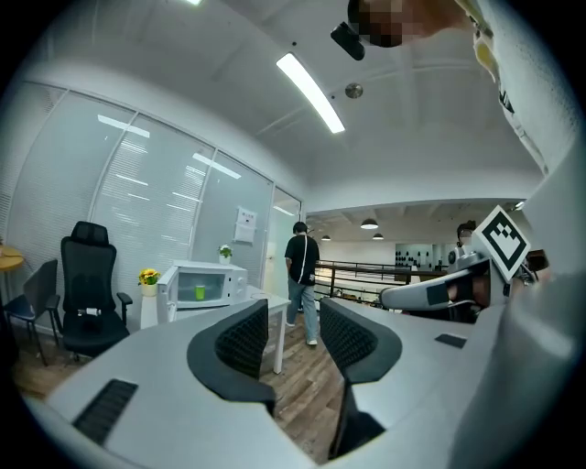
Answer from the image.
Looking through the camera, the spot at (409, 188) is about 75.4 in away.
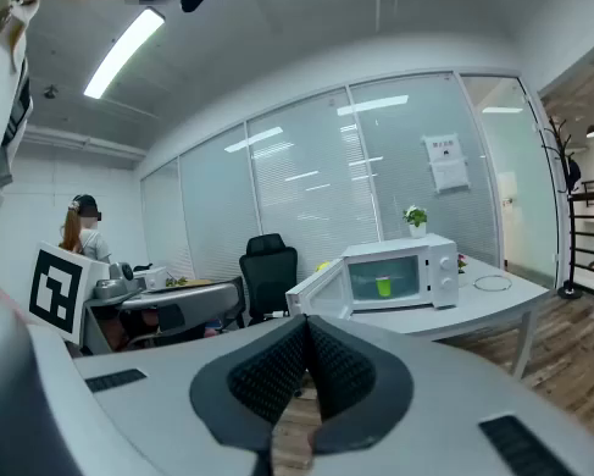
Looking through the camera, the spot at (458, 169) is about 46.4 in away.
